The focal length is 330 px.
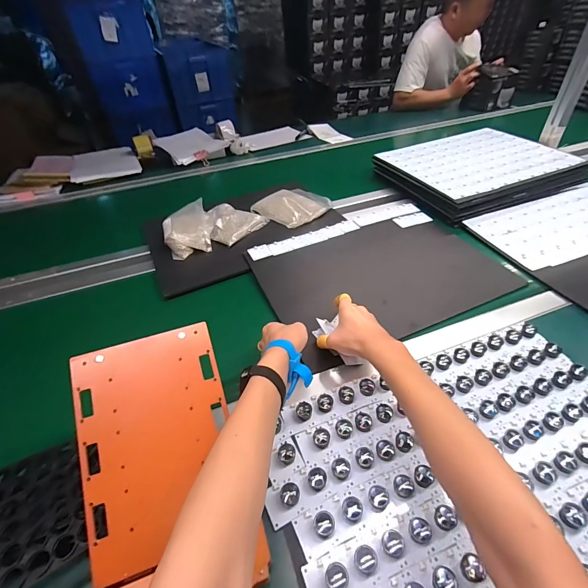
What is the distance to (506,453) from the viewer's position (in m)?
0.431

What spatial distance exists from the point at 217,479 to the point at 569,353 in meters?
0.637

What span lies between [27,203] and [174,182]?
18.20 inches

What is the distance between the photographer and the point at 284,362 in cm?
39.1

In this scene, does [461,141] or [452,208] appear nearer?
[452,208]

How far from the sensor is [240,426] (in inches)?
11.90

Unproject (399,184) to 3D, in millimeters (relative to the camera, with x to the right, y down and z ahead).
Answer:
(305, -316, 957)

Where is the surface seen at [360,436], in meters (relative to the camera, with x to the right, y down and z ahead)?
(0.091, 0.194, 0.451)

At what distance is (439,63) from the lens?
153.5 cm

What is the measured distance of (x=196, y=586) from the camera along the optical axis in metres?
0.207

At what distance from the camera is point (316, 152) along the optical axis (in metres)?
1.271

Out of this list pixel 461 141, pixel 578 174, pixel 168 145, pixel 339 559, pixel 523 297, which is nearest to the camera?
pixel 339 559

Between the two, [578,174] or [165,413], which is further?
[578,174]

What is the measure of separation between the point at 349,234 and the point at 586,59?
0.781 meters

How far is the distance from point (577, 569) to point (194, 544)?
0.269m

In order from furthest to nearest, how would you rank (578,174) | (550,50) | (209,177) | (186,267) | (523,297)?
1. (550,50)
2. (209,177)
3. (578,174)
4. (186,267)
5. (523,297)

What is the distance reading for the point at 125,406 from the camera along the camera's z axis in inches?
14.86

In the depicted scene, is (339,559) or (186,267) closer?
(339,559)

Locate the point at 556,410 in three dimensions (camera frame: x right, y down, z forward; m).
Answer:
(0.363, 0.161, 0.458)

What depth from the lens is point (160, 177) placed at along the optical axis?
1.169 metres

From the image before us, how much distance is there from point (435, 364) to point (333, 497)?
254mm

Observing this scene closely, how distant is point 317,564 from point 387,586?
72 millimetres

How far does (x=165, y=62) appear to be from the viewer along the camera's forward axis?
1.994 meters
